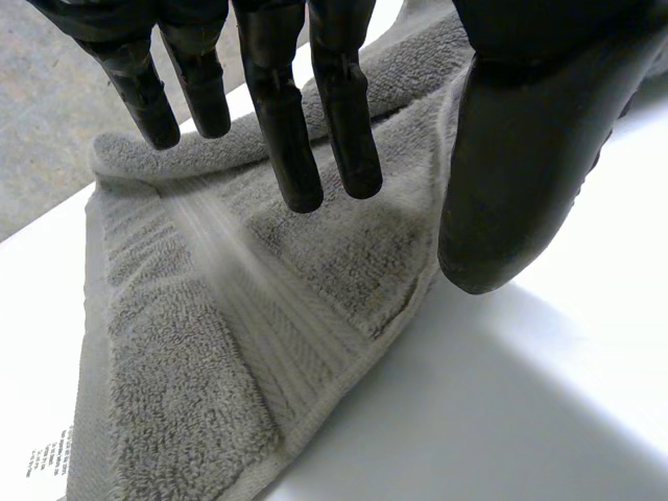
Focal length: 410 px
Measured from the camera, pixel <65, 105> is 581 mm away.
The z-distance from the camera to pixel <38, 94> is 563 mm.
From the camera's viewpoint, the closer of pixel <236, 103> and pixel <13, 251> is pixel <13, 251>.
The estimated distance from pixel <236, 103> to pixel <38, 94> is 270 mm.
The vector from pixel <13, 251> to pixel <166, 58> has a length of 345 mm.
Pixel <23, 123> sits 567 mm from the camera.
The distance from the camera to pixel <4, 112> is 554 mm.
